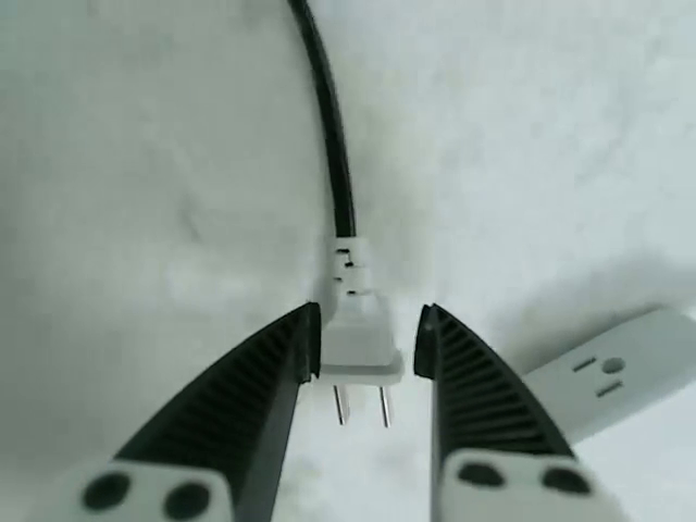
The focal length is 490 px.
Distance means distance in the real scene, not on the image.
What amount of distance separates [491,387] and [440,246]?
45 millimetres

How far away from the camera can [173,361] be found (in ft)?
0.473

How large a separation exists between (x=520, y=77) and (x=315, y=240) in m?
0.064

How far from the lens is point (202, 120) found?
12.2 centimetres

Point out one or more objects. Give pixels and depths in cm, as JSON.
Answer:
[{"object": "white two-prong plug", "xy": [359, 343], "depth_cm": 12.4}, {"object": "white outlet socket", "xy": [614, 375], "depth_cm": 12.2}]

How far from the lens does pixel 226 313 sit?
0.455ft

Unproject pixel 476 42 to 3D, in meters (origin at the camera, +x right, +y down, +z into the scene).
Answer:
(0.031, -0.049, 0.115)

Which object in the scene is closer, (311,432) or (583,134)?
(583,134)

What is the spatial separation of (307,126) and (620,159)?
0.078 m

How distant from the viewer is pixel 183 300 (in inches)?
5.42

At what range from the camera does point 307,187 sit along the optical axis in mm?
127

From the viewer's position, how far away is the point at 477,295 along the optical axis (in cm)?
13.5

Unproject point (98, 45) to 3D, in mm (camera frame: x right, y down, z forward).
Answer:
(-58, -49, 117)

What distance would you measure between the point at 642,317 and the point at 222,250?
11.6 centimetres

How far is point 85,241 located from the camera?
0.133 meters

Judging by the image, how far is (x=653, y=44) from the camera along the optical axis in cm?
11.4

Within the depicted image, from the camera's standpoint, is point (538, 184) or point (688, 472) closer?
point (538, 184)

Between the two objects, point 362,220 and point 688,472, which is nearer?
point 362,220
